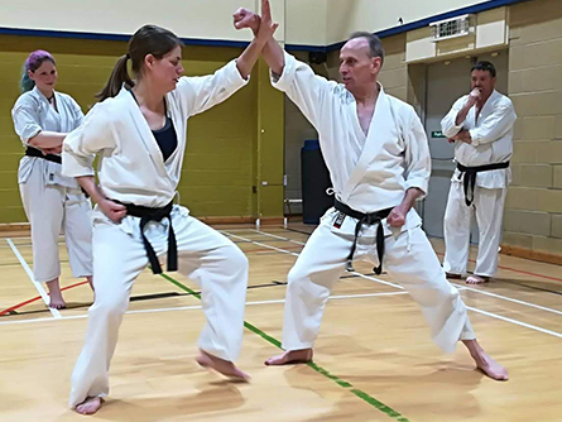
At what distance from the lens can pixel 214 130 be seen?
405 inches

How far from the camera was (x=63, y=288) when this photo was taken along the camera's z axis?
533 centimetres

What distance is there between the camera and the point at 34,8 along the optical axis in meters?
9.13

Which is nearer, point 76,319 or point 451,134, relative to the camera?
point 76,319

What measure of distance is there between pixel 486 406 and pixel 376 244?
79 cm

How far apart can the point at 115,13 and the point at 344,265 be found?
740cm

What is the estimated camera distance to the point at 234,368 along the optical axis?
3.04 m

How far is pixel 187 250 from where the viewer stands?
2.85 metres

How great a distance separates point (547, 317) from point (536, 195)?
9.64 feet

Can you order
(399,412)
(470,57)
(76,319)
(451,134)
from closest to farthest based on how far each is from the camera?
(399,412) → (76,319) → (451,134) → (470,57)

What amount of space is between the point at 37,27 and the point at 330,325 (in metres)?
6.80

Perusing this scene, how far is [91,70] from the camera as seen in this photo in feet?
31.4

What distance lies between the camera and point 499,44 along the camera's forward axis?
740 cm

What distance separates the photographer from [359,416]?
2685 mm

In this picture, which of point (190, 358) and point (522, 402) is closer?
point (522, 402)

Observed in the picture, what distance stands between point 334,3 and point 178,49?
817cm

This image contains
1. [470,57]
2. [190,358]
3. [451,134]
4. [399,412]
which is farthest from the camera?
[470,57]

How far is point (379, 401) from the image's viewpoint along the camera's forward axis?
113 inches

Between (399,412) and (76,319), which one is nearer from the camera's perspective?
(399,412)

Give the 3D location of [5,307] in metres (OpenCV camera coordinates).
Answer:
(-1.81, 0.63, 4.60)

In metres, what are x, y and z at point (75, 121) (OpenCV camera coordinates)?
(-1.34, -0.58, 4.61)

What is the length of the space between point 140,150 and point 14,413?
3.66 ft

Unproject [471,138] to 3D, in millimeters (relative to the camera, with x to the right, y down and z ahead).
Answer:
(1471, -559, 5594)
